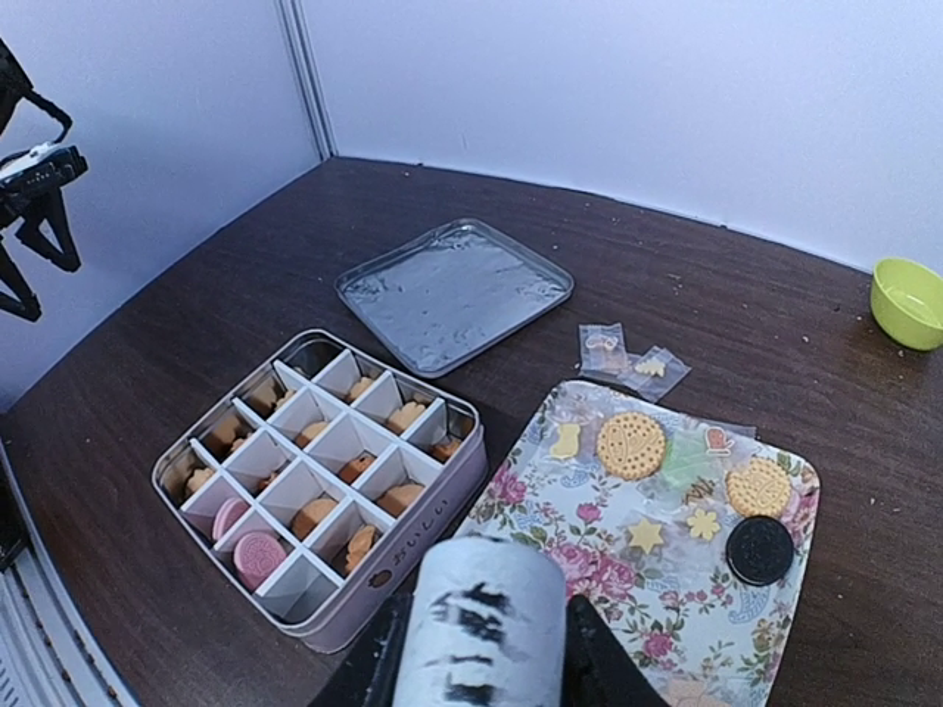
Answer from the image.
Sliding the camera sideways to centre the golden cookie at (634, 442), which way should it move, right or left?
right
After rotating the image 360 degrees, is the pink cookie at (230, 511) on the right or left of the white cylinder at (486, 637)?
left
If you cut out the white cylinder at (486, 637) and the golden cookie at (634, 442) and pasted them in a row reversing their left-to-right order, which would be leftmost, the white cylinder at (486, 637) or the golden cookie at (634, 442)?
the golden cookie
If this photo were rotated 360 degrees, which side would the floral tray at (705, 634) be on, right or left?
right
